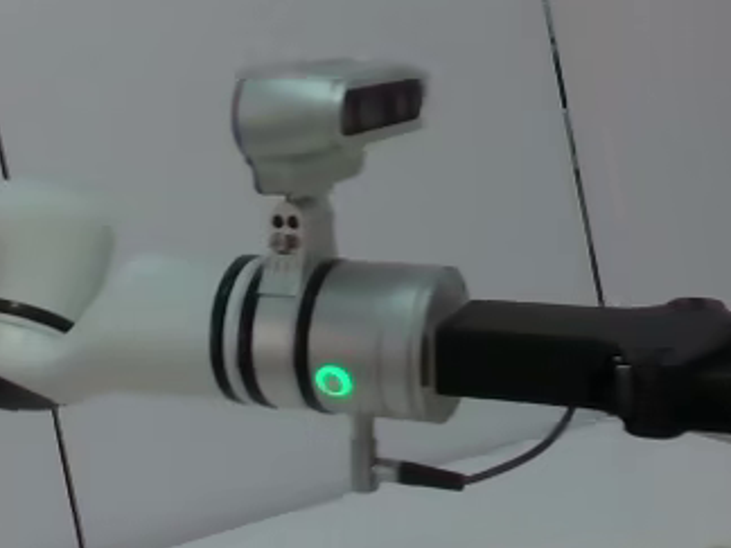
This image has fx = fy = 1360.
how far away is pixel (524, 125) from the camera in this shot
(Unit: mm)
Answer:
986 millimeters.
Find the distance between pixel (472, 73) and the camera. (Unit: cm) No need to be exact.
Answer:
97 centimeters.
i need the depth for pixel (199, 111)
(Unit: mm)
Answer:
903 millimeters.
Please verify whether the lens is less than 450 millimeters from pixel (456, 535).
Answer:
No.
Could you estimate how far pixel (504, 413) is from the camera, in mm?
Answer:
1003 millimeters.
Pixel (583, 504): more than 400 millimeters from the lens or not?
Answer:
Yes.
